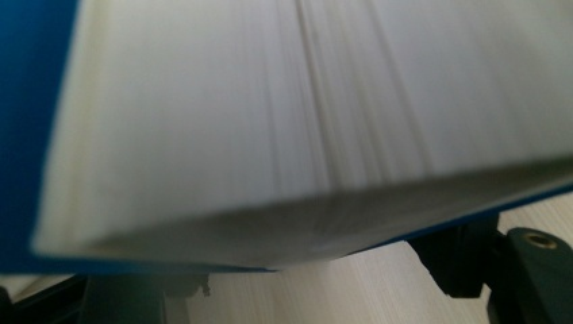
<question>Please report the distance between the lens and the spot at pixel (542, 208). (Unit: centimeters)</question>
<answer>The camera is 25.7 cm from the spot at pixel (542, 208).</answer>
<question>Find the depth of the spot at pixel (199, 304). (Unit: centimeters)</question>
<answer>Maybe 23.5 cm.</answer>
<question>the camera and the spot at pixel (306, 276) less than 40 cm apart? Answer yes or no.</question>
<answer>Yes</answer>
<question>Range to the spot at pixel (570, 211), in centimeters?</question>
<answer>Somewhere near 25.6 cm.</answer>
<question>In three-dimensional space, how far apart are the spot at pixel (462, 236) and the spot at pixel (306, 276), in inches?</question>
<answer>Around 7.4 in, point to point.</answer>
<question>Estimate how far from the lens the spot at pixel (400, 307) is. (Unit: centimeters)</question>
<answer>Around 23.2 cm.</answer>
